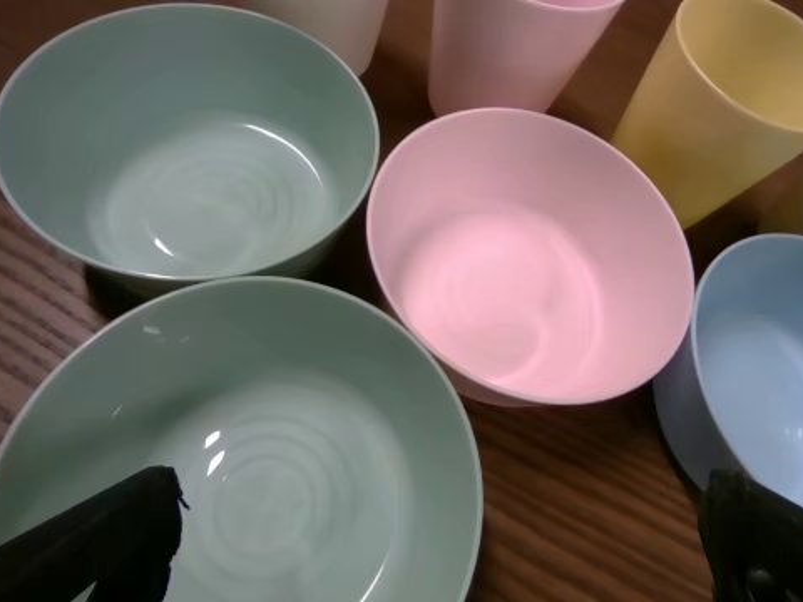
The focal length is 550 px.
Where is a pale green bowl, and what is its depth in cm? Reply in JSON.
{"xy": [255, 383], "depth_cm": 19.0}
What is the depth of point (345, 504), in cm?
18.2
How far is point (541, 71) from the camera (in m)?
0.225
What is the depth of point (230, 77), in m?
0.231
